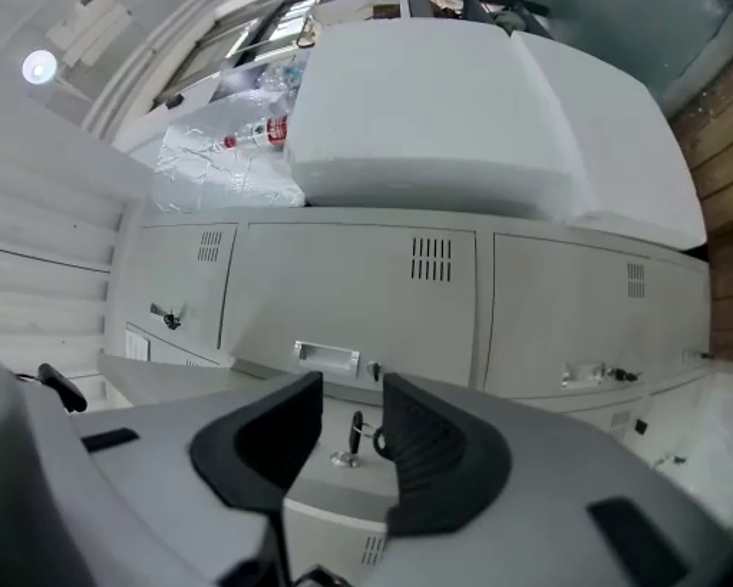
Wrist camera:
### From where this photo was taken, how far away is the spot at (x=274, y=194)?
~15.2in.

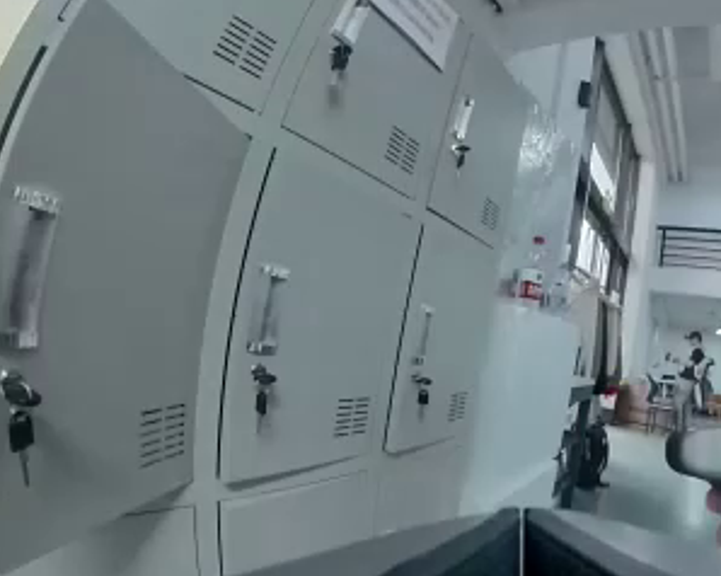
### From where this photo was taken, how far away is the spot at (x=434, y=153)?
~27.0in.

